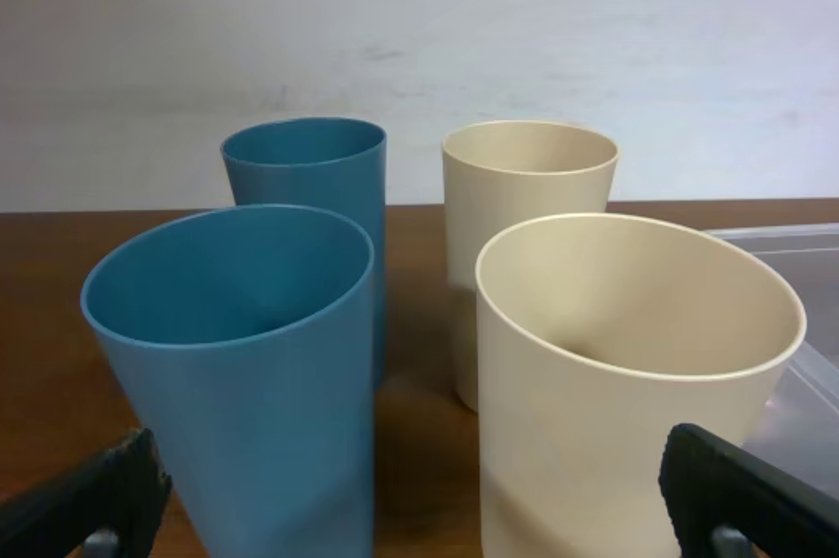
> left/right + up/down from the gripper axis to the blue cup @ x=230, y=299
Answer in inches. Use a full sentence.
The alignment correction needed for the blue cup @ x=230, y=299 in the end effector's frame is 2.9 in left and 1.2 in down.
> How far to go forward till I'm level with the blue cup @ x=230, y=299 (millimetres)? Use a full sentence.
Counting only the direction the gripper points, the blue cup @ x=230, y=299 is ahead of the jaw tips by 112 mm.
